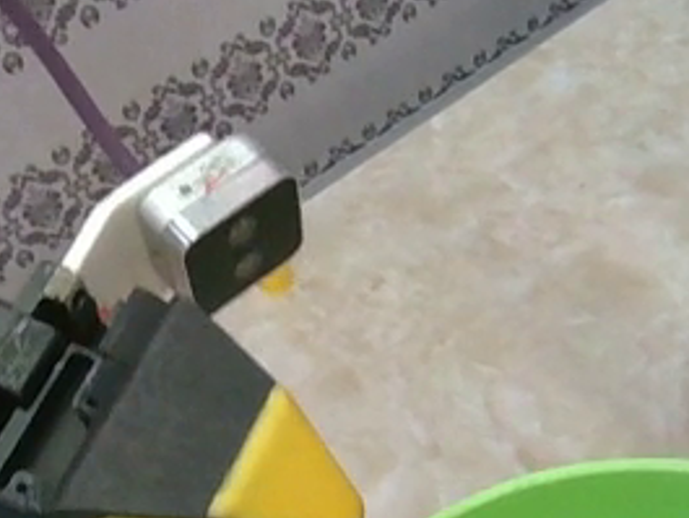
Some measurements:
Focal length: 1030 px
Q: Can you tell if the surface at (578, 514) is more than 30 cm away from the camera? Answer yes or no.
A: No.
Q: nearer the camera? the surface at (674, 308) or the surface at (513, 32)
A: The surface at (674, 308).
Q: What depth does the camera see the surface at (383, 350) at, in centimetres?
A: 66.1 cm.
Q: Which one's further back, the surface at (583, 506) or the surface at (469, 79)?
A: The surface at (469, 79).
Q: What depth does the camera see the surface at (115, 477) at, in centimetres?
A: 21.9 cm.
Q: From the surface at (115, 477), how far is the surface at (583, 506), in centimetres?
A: 12.9 cm.
